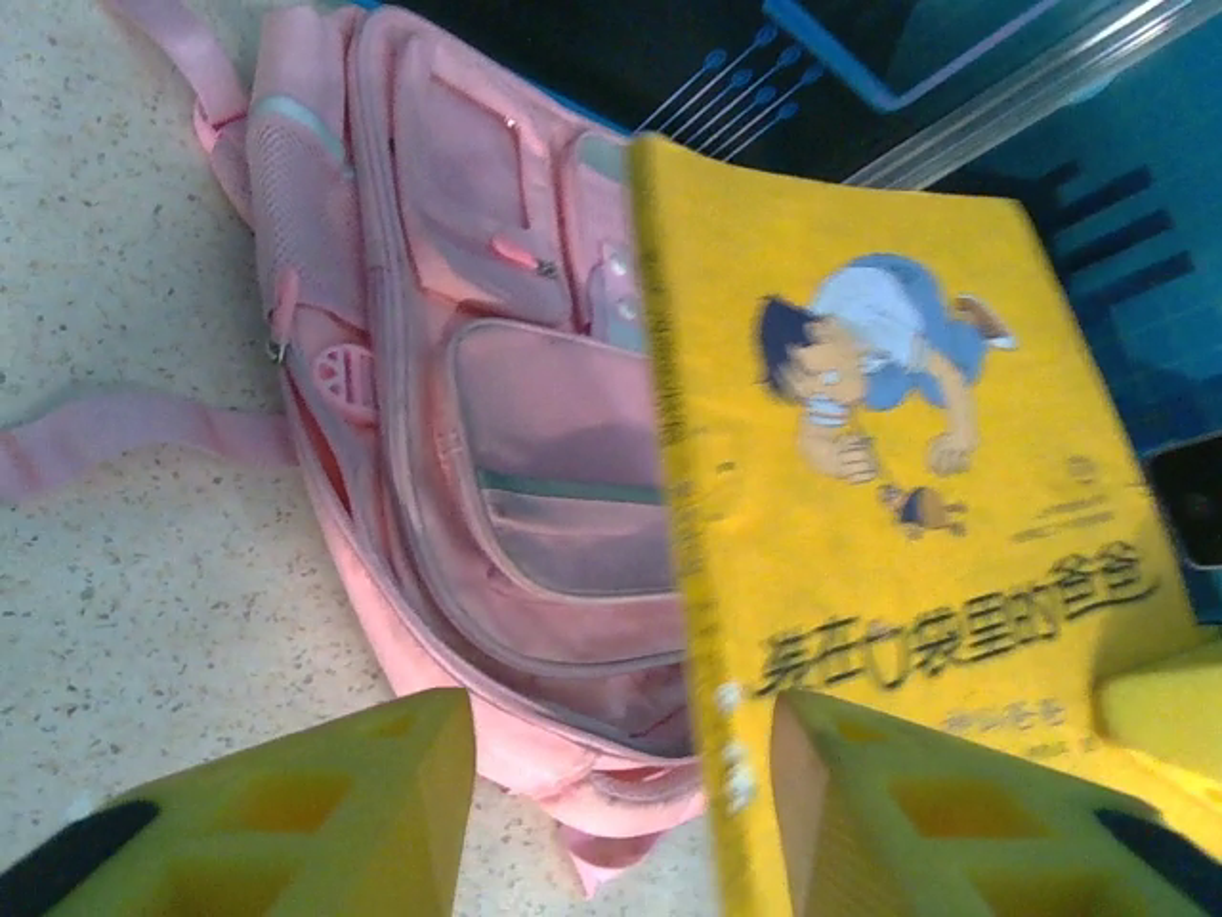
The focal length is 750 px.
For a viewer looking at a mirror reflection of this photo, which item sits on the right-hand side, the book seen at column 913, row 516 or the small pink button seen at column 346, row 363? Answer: the small pink button
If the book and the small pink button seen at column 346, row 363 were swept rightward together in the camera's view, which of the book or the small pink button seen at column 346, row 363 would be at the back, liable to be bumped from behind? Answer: the small pink button
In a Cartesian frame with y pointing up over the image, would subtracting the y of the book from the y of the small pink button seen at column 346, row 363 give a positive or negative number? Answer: positive
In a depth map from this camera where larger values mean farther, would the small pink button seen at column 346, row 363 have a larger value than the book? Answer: yes
